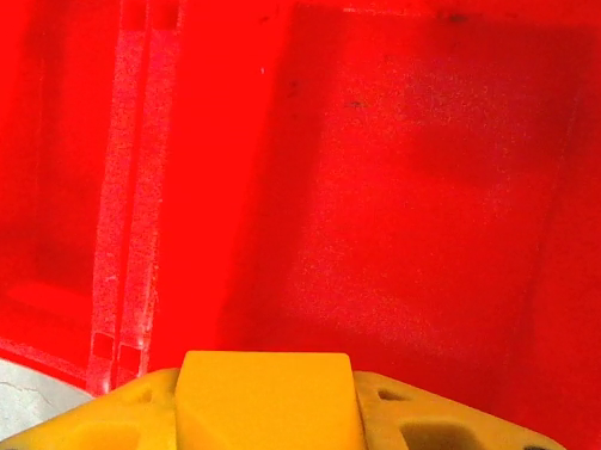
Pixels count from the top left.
Question: Compute the depth of the surface at (x=333, y=375) in camera coordinates. Measure in cm. No need to be exact.
Answer: 8 cm

Question: How far away does the surface at (x=345, y=75) sit from the point where this was shot, in cm? No need to be exact.
Answer: 17 cm

Question: Estimate the extra distance from the camera to the surface at (x=29, y=106) compared with the surface at (x=478, y=332). Measure in cm. No need to be exact.
Answer: 3 cm

Question: How far is the surface at (x=325, y=28) from me, looking through this camera, in cm? No need to be exact.
Answer: 17 cm

Question: How far apart, point to point, are the surface at (x=29, y=106) and the surface at (x=325, y=28), in cm? No need to be exact.
Answer: 14 cm

Question: Give me the depth of the surface at (x=111, y=222). Measure in cm. No need to be exact.
Answer: 12 cm

